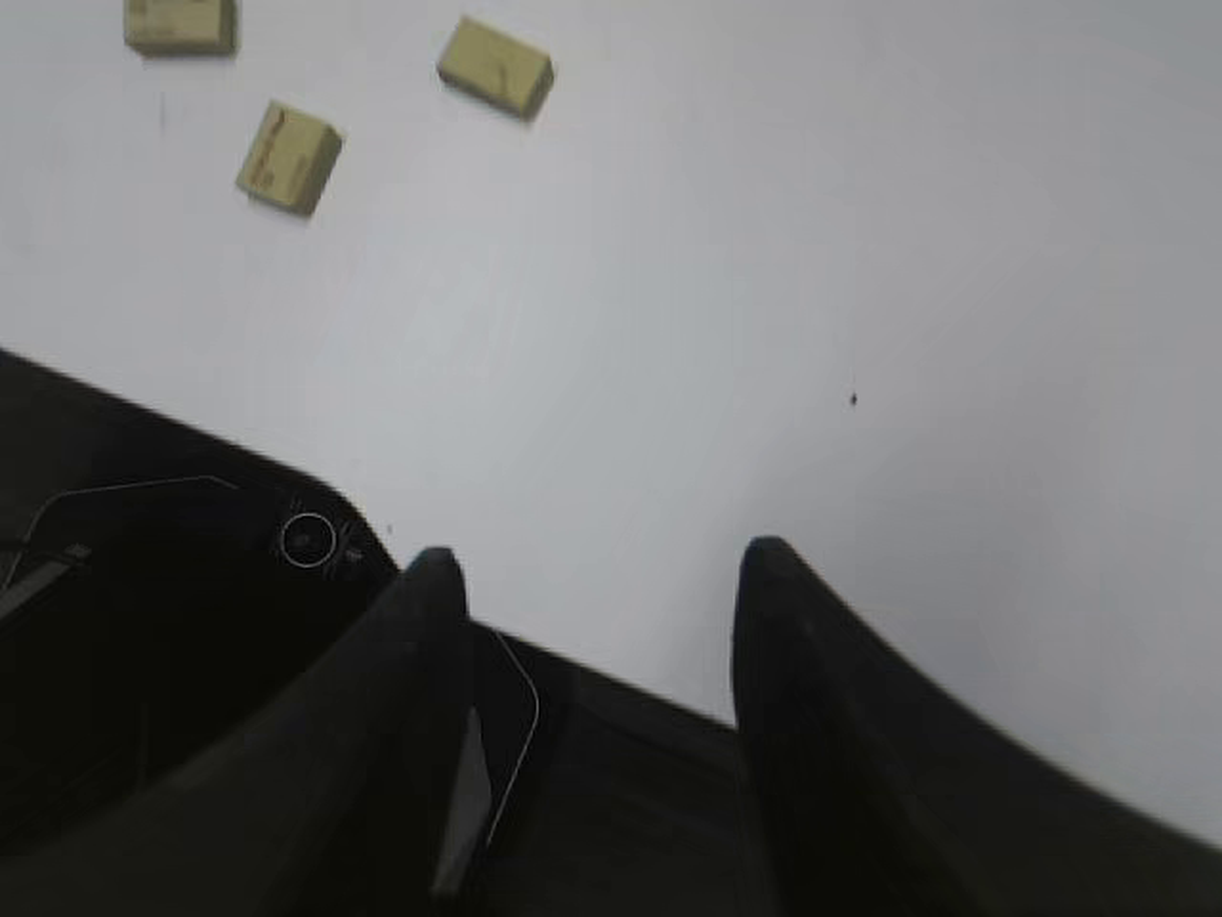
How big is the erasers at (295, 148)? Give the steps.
Actual size ≈ 3.1 cm
Edges: (270, 205), (310, 115)
Size in pixels = √((310 - 270)² + (205 - 115)²) = 98 px
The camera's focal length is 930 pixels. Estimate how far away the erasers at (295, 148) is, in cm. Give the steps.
Distance from the camera = focal length × actual size / size in pixels = 930 × 3.1 / 98 = 29.4 cm
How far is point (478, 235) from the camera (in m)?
0.307
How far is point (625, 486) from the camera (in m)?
0.304
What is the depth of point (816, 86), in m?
0.310
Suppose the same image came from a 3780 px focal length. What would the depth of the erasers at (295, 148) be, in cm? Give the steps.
Distance from the camera = focal length × actual size / size in pixels = 3780 × 3.1 / 98 = 119.6 cm
